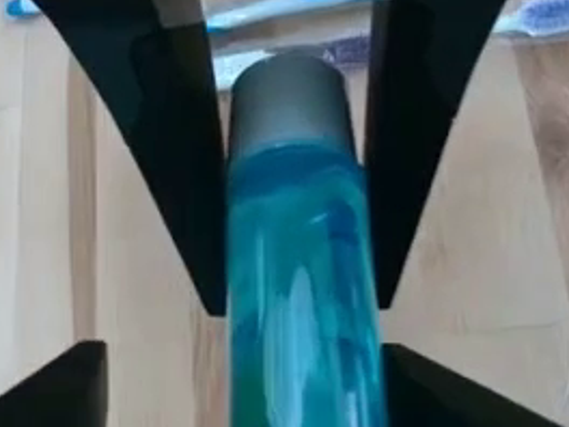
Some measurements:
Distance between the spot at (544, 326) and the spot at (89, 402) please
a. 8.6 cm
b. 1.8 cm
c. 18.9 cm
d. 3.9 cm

c

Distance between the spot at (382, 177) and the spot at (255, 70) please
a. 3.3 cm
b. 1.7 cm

a

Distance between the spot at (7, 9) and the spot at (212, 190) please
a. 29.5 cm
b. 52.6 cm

a

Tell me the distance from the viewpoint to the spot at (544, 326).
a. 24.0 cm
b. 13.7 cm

a

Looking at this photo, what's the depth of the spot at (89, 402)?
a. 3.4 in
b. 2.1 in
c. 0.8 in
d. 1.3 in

a

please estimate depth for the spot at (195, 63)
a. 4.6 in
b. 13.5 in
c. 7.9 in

a

